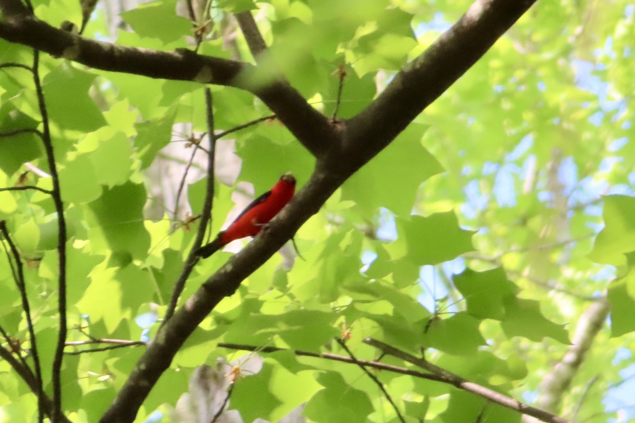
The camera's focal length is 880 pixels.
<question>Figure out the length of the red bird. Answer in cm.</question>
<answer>16.4</answer>
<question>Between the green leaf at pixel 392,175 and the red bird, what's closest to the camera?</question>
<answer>green leaf</answer>
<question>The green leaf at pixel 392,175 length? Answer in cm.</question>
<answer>12.4</answer>
